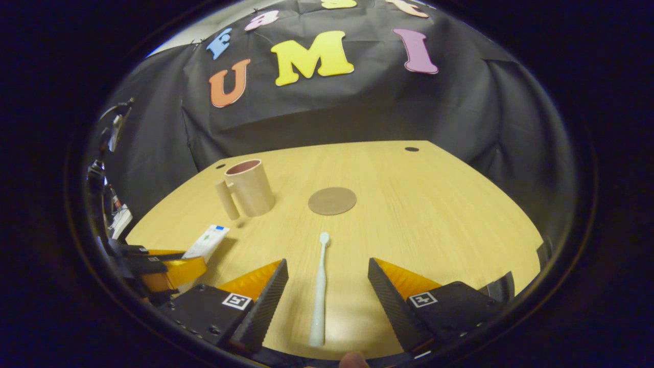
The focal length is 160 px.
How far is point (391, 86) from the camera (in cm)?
48.4
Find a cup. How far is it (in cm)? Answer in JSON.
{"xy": [250, 188], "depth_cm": 24.0}
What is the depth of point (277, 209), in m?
0.28
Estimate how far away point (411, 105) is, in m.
0.51
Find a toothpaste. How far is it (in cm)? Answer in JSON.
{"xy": [207, 243], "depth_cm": 17.2}
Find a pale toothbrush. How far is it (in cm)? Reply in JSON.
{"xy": [320, 289], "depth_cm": 13.5}
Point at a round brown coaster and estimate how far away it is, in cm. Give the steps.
Location: (332, 200)
Endpoints: (308, 202), (356, 199)
Span in the image = √((356 − 308)² + (202 − 199)²) = 48 px
Actual span ≈ 8.6 cm
Depth = focal length × actual span / span in the image = 160 × 8.6 / 48 = 28.7 cm
